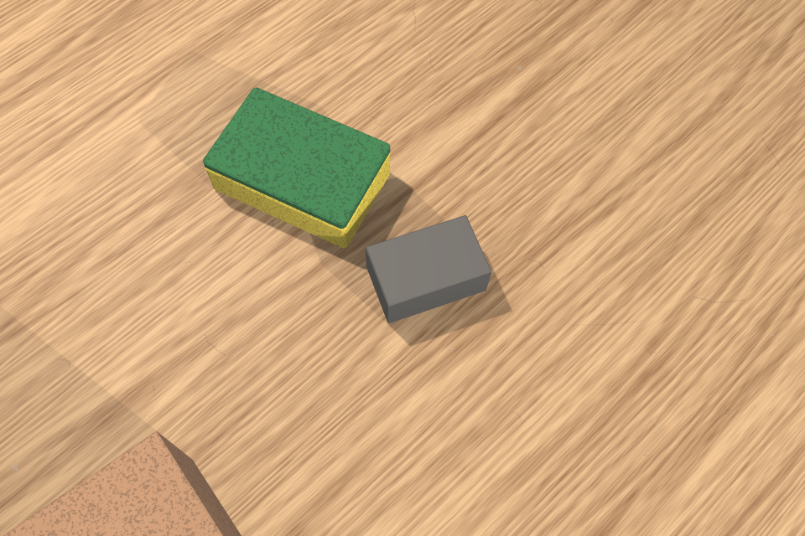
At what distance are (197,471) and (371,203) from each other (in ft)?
0.576

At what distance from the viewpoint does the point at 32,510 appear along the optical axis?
382 mm

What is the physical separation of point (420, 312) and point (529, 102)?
159 millimetres

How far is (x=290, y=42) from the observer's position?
504 millimetres

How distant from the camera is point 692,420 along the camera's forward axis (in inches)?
16.04

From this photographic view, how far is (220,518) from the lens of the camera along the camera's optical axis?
345 millimetres

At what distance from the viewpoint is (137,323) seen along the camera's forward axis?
0.423 metres

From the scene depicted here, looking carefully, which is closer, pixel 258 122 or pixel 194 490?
pixel 194 490

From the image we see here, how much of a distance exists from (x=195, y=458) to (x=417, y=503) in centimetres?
11.5

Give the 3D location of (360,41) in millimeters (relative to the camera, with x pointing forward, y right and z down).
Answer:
(505, -28, -148)

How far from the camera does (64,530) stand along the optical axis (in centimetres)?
31.3

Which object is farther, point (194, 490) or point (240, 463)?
point (240, 463)

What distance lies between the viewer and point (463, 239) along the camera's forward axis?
0.417 metres

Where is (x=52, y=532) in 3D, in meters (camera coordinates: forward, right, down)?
(0.313, -0.141, 0.107)

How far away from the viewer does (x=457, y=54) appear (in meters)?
0.503

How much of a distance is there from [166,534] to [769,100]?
43.1 centimetres

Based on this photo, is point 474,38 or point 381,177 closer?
point 381,177
